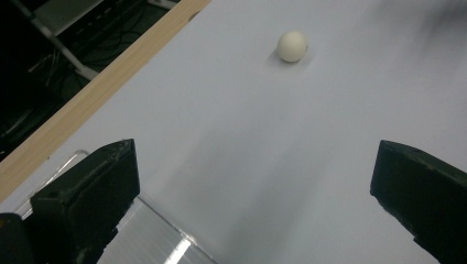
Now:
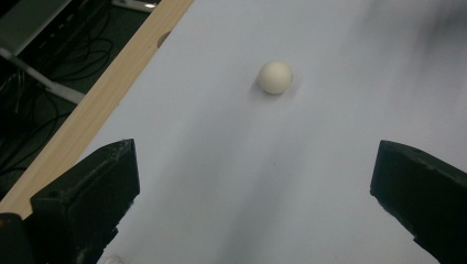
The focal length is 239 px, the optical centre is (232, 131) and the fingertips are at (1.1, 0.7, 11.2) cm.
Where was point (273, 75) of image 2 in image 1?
[290, 44]
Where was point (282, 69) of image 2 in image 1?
[299, 39]
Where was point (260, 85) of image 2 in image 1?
[278, 53]
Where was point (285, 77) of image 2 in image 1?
[301, 46]
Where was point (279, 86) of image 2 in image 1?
[295, 54]
